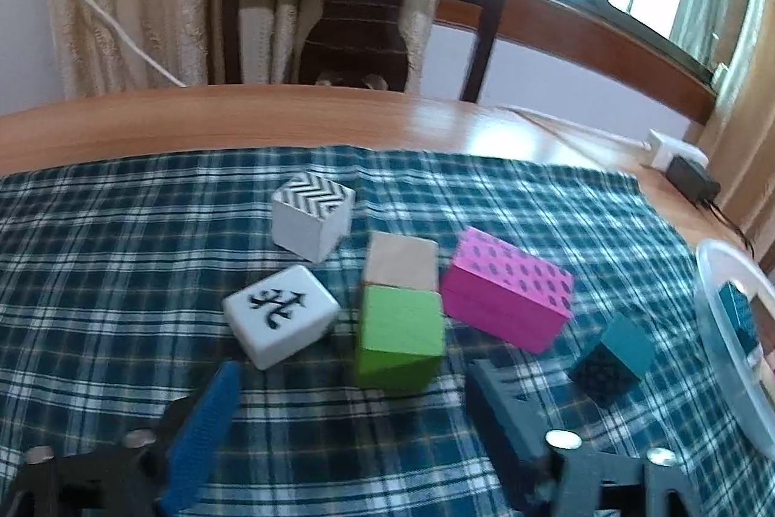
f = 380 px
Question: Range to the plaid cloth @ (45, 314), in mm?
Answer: The depth is 142 mm.

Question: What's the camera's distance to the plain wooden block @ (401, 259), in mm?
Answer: Looks like 157 mm.

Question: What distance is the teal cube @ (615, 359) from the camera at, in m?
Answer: Around 0.131 m.

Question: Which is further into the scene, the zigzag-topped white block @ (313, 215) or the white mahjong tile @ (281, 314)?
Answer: Farther: the zigzag-topped white block

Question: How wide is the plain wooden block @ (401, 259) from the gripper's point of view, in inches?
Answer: My estimate is 1.2 in.

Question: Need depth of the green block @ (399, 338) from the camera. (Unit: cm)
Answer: Roughly 12.9 cm.

